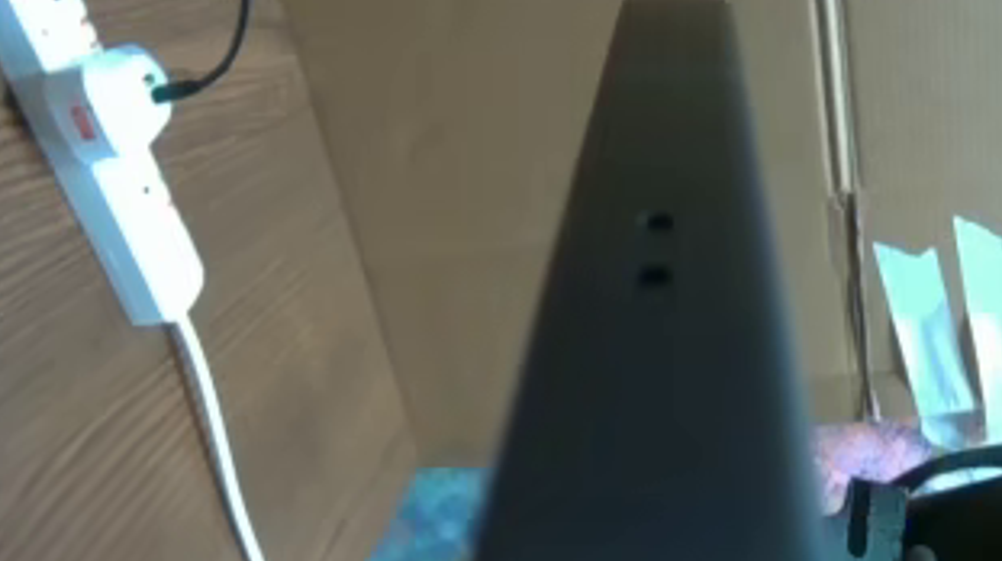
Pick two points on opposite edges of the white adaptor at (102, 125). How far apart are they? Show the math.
Physical size ≈ 6.3 cm
Opposite edges: (48, 154), (153, 99)
Size in the image = √((153 - 48)² + (154 - 99)²) = 119 px
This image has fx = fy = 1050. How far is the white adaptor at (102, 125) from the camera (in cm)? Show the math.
Distance from the camera = focal length × physical size / size in the image = 1050 × 6.3 / 119 = 55.6 cm
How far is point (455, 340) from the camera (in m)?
0.986
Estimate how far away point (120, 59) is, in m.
0.541
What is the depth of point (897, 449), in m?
1.001
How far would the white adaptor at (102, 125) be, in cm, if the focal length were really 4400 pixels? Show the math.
Distance from the camera = focal length × physical size / size in the image = 4400 × 6.3 / 119 = 232.9 cm
